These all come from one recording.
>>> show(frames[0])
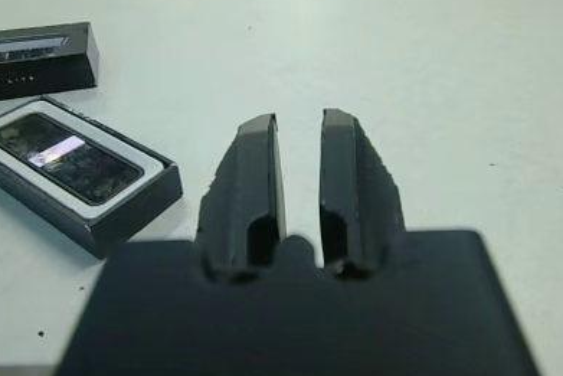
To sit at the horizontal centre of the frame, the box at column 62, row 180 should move right.
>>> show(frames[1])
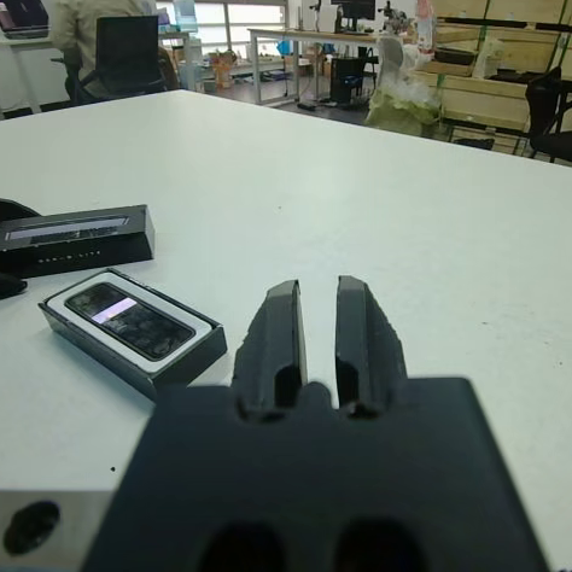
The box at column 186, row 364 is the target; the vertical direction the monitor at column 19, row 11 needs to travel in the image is down.
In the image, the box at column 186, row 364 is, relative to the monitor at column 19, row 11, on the right.
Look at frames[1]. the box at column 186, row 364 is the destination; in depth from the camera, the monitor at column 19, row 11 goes closer
